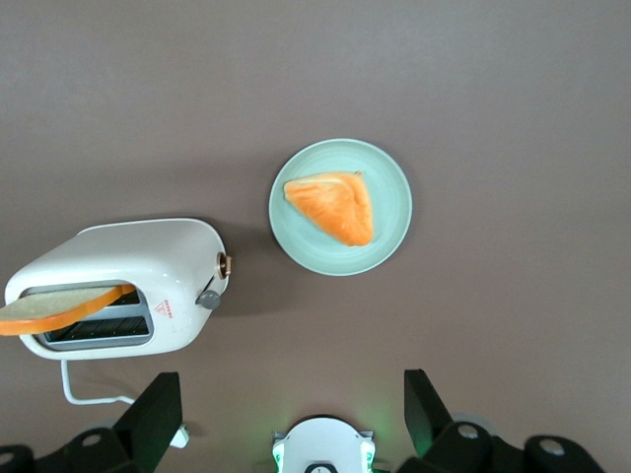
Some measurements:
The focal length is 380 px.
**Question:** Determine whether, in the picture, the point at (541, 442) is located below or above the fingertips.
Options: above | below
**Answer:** below

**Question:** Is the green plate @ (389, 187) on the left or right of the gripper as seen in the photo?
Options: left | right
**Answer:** right

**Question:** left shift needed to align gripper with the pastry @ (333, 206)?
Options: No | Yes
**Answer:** No

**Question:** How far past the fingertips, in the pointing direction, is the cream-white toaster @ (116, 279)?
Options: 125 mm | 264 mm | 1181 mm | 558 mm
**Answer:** 264 mm

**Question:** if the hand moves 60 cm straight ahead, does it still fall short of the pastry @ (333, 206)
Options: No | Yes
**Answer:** No

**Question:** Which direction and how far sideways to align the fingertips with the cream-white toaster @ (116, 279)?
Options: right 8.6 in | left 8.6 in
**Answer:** left 8.6 in

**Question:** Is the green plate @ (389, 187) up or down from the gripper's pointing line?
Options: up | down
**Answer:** up

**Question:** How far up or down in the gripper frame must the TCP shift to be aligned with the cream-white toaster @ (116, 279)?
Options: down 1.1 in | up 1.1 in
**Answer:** down 1.1 in

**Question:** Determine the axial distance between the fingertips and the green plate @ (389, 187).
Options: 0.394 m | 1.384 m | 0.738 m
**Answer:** 0.394 m

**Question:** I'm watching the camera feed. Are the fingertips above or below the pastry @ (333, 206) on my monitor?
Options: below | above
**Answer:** below

